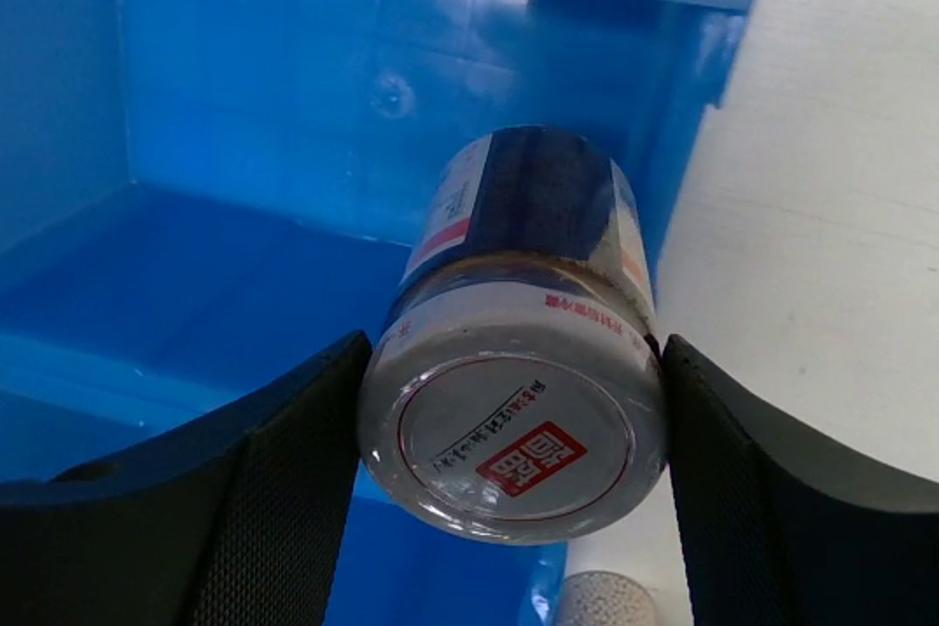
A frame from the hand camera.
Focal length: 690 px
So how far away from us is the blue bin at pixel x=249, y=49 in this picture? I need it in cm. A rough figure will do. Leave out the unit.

26

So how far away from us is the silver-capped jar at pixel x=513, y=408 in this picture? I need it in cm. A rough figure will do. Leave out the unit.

13

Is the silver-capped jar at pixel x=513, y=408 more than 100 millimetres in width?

no

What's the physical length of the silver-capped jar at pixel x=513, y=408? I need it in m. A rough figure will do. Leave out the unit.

0.10

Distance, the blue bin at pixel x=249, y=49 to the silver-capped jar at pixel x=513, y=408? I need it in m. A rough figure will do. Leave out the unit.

0.21

